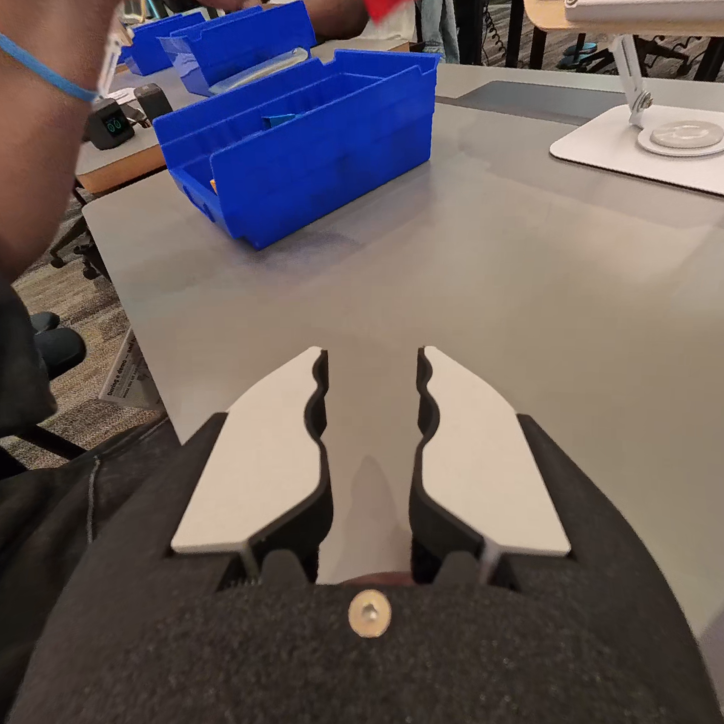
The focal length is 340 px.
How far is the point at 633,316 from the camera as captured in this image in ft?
0.79

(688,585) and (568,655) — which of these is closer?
(568,655)

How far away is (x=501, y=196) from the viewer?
1.233 ft

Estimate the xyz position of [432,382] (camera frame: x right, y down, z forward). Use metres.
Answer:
(0.022, 0.007, 0.104)

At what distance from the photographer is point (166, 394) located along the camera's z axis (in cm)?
28.2

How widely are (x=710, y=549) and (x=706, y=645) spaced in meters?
0.04

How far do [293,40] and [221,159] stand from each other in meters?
0.75

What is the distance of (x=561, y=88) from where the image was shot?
21.24 inches

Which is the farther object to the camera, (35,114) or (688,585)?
(35,114)

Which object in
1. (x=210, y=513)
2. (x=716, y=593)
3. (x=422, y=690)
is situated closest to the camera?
(x=422, y=690)

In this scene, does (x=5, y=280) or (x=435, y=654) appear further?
(x=5, y=280)

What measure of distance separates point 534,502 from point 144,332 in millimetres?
375

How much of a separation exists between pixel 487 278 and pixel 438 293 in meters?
0.04

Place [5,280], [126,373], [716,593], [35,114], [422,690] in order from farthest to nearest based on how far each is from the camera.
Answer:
[126,373]
[5,280]
[35,114]
[716,593]
[422,690]

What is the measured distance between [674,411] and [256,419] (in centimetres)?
23.1

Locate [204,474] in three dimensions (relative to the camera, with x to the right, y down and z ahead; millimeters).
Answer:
(-34, 25, 75)

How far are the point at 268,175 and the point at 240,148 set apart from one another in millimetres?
36

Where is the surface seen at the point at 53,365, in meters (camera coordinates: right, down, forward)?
(-0.326, 0.005, 0.378)

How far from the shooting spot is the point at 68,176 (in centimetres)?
30.6

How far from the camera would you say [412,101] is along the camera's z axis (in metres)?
0.40

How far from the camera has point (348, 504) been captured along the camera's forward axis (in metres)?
0.20

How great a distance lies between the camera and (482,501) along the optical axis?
2.66 inches

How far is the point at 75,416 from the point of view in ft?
4.39
